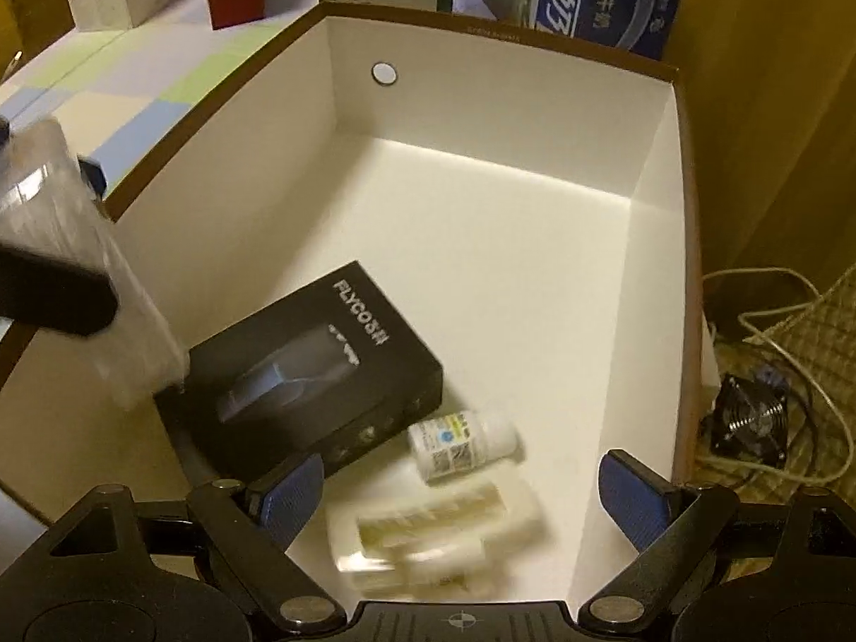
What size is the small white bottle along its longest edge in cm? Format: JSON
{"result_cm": 4.9}

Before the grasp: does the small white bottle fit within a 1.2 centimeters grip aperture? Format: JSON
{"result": false}

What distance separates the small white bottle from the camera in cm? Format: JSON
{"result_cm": 23.9}

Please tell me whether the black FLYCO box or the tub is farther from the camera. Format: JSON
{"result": "black FLYCO box"}

